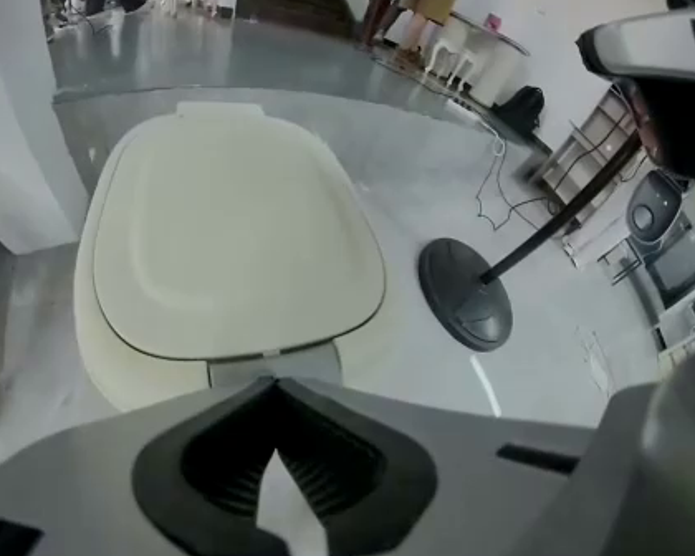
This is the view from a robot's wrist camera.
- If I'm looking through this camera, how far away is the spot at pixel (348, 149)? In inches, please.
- Approximately 33.1 inches.
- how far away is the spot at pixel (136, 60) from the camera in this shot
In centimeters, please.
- It's roughly 39.7 centimeters from the lens.
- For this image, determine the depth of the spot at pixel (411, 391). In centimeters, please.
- I'd say 56.8 centimeters.
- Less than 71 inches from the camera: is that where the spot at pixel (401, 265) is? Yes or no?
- Yes.
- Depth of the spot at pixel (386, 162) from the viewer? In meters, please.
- 1.011 meters or so.
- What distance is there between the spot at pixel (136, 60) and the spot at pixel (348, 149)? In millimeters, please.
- roughly 782 millimeters
